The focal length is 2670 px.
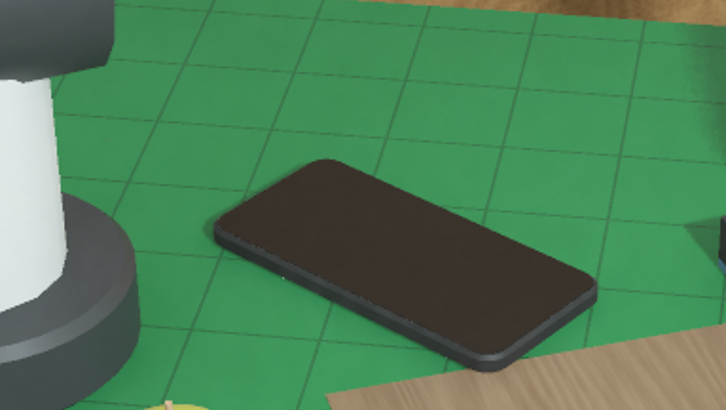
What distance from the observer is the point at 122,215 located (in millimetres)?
1064

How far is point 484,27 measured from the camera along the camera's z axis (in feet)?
3.901

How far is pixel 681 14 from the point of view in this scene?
4.554 ft

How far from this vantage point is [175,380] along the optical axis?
97.0 cm
